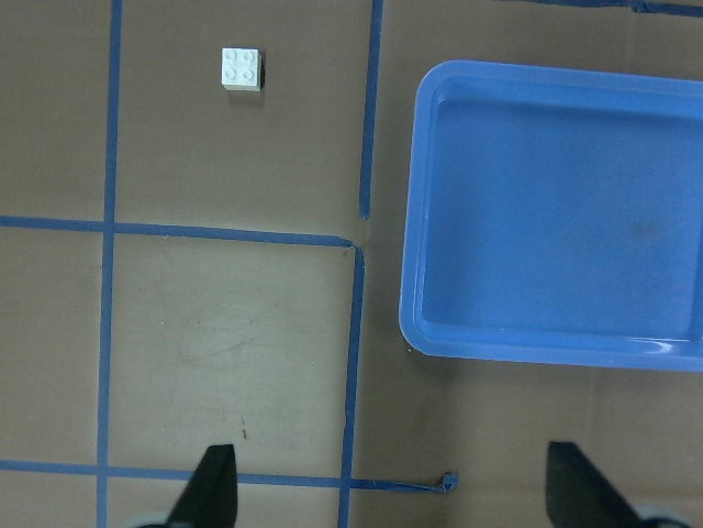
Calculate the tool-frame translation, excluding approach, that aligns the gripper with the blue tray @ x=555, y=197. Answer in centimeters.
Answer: 17.7 cm right; 8.5 cm up
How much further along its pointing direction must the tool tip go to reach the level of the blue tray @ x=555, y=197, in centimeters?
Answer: 34.1 cm
